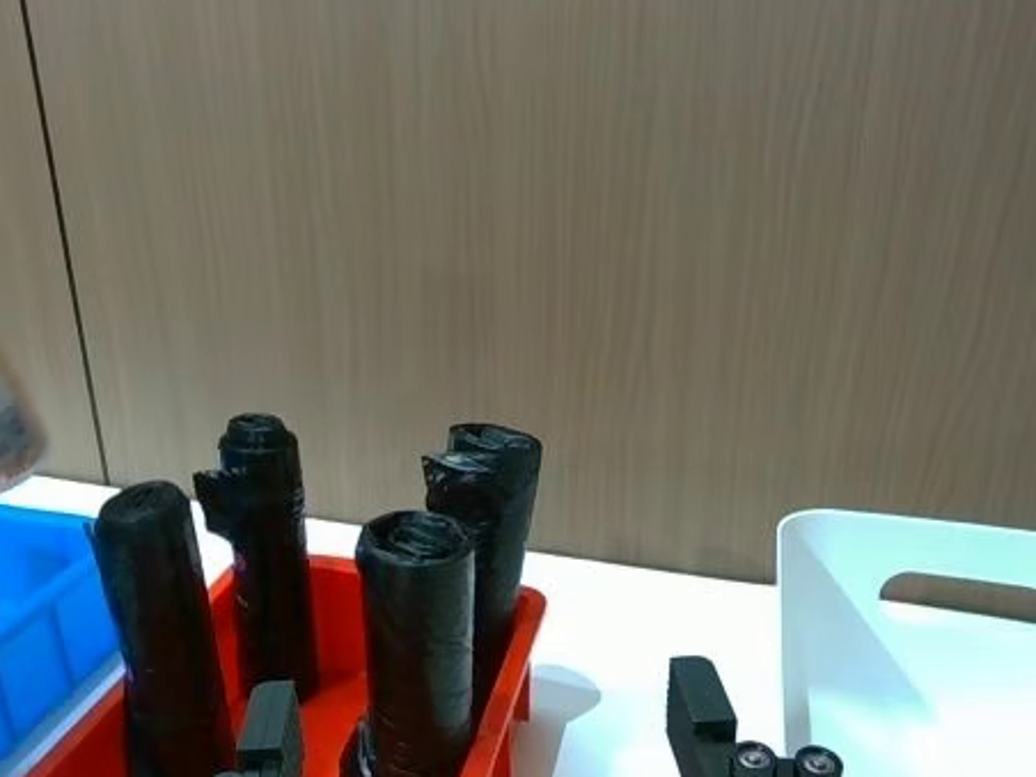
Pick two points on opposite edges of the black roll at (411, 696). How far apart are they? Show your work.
True span ≈ 4.1 cm
Opposite edges: (370, 693), (471, 701)
Span in pixels = √((471 - 370)² + (701 - 693)²) = 101 px
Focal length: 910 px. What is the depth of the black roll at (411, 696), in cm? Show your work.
Depth = focal length × true span / span in pixels = 910 × 4.1 / 101 = 36.9 cm
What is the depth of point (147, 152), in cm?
64.3
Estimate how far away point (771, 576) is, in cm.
61.3
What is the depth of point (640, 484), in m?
0.618
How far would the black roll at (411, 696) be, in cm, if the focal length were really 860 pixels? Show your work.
Depth = focal length × true span / span in pixels = 860 × 4.1 / 101 = 34.9 cm
